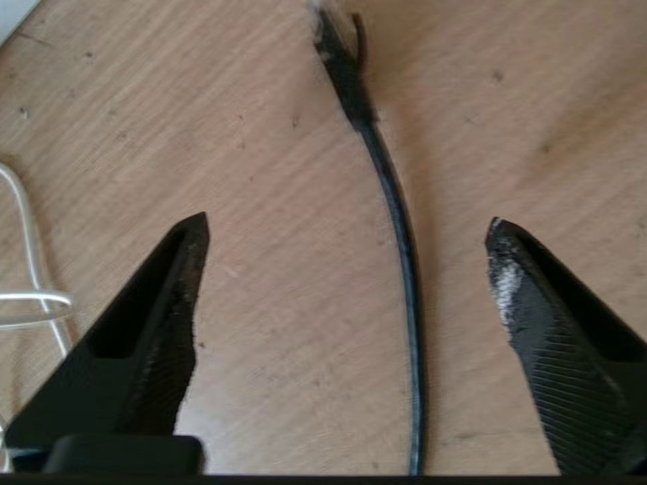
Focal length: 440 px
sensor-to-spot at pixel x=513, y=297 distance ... 10.4cm
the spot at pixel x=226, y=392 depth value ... 16.1cm
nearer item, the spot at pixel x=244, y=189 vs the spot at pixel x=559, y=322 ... the spot at pixel x=559, y=322
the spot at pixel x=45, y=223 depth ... 16.0cm
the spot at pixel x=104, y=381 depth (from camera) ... 6.6cm
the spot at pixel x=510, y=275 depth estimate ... 10.5cm
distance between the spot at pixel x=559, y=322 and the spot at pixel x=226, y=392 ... 11.9cm
